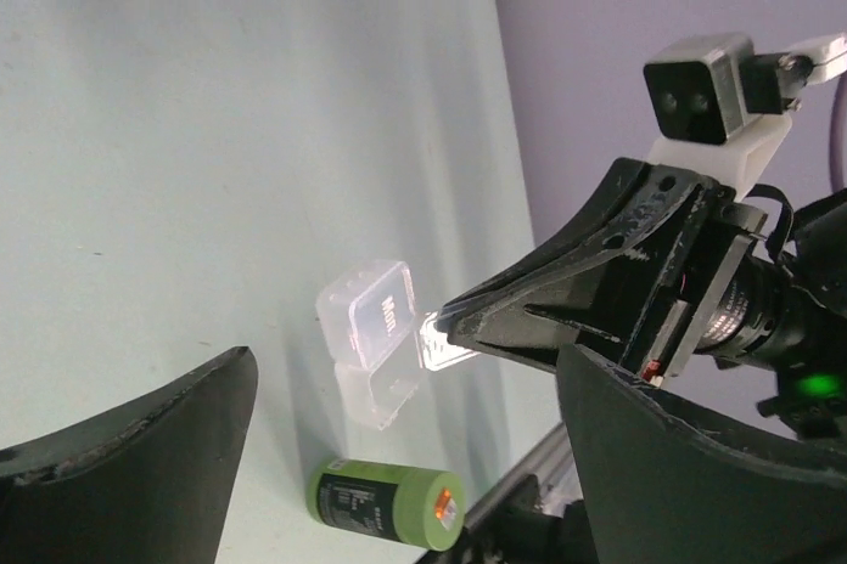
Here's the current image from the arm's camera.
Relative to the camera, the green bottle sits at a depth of 33.8 cm.
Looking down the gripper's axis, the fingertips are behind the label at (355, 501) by 3.9 cm.
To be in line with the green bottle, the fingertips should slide 0.7 cm left.
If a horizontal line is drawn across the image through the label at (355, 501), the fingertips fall above it.
